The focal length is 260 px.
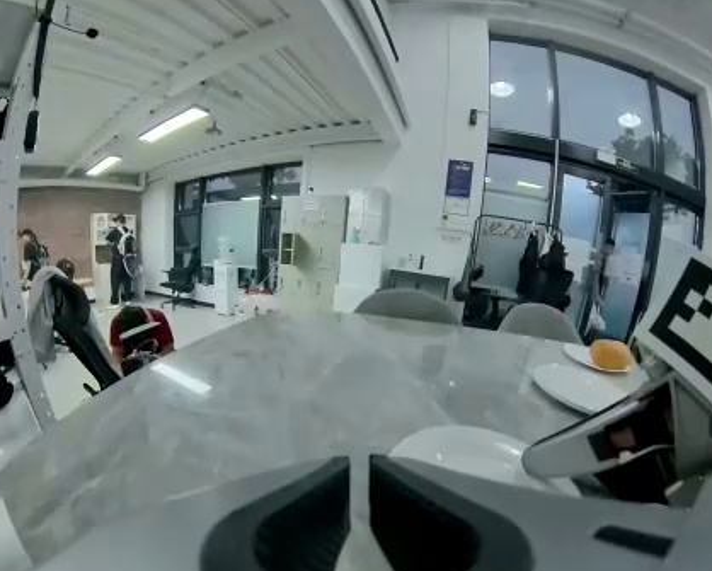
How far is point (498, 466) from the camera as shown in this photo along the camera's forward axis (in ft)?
0.521

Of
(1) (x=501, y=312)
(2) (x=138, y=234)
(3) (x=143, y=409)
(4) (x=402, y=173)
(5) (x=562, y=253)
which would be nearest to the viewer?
(3) (x=143, y=409)

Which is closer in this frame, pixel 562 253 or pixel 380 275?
pixel 562 253

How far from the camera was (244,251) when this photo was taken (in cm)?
441.3

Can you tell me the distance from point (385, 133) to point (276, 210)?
7.021ft

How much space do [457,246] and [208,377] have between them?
3235mm

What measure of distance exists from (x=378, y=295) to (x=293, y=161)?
393.3cm

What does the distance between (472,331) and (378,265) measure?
7.855 feet

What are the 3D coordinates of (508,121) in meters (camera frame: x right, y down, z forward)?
(1.994, -2.264, 2.978)

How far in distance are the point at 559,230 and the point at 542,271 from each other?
108.0cm

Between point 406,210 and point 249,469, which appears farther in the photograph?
point 406,210

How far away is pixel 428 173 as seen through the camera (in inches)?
124.52

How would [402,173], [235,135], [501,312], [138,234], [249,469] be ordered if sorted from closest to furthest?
[249,469] < [501,312] < [402,173] < [235,135] < [138,234]

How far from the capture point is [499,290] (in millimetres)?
3029

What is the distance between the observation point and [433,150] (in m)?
3.121

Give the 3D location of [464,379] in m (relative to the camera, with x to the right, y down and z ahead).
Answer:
(0.152, 0.127, 0.326)

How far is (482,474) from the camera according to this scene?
0.151 m

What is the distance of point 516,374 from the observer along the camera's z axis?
0.352 meters

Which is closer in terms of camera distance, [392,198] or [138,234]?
[392,198]

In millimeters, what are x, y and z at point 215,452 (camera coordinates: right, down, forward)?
(-112, 127, 160)

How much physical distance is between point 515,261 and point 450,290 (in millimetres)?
916

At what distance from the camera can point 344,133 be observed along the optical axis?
3.381 meters

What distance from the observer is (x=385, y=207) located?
3186 millimetres
